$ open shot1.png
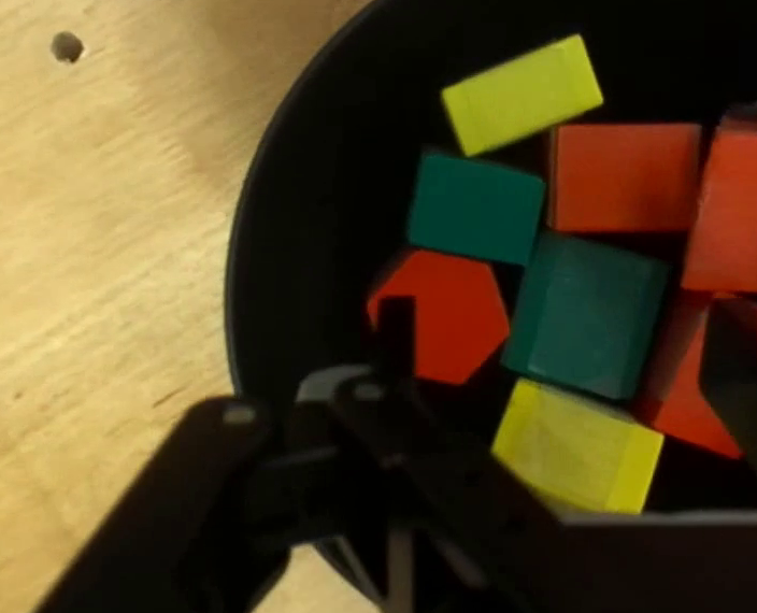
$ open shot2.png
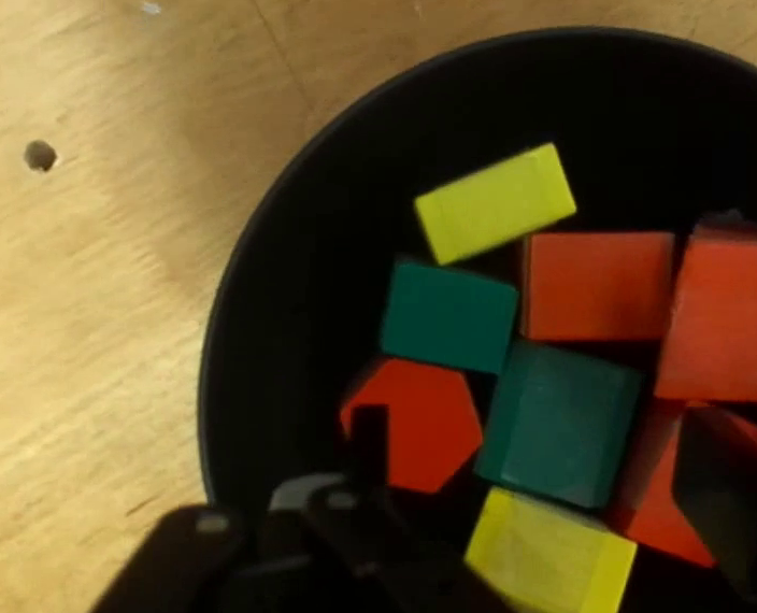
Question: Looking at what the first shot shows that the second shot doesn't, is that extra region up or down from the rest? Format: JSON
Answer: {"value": "down"}

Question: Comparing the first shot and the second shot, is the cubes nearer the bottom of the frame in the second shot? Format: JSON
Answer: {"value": "yes"}

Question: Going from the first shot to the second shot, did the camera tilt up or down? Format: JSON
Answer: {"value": "up"}

